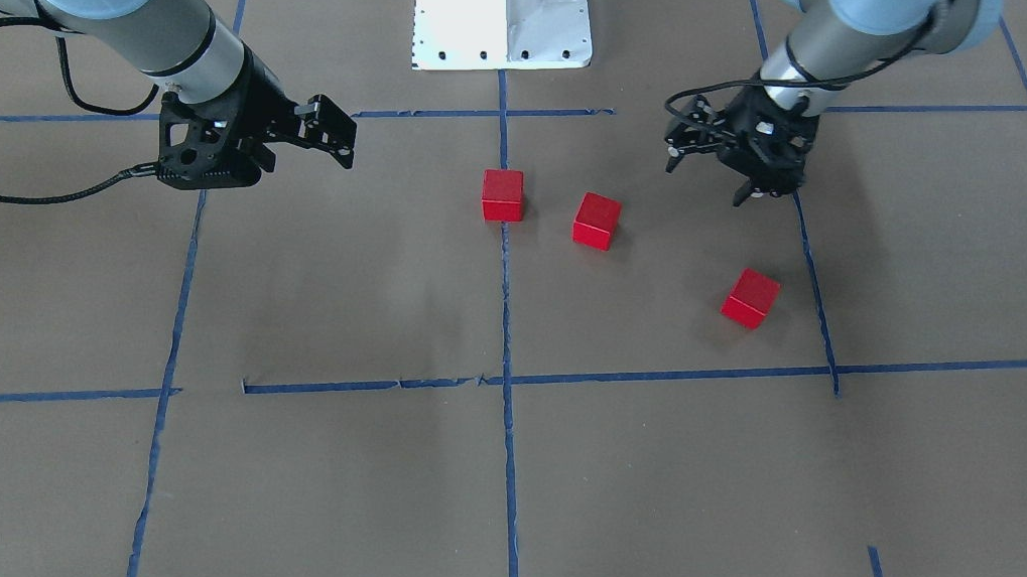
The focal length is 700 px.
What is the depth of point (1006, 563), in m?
0.775
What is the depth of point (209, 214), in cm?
91.1
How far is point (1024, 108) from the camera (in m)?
1.047
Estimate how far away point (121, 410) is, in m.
0.804
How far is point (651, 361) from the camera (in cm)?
85.0
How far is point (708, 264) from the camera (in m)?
0.913
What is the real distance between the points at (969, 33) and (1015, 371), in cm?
45.7
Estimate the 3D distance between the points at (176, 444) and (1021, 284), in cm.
106.8
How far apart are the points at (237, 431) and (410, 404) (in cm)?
19.6
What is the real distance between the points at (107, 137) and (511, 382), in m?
0.659
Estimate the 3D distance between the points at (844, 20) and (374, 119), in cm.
64.0
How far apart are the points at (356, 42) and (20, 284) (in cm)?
54.3
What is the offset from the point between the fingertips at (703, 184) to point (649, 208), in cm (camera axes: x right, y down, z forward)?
-5.0, 1.5, 11.2
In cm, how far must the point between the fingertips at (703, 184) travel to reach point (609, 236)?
13.6
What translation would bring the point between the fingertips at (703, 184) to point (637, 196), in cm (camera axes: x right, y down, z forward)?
-6.5, -0.3, 12.3
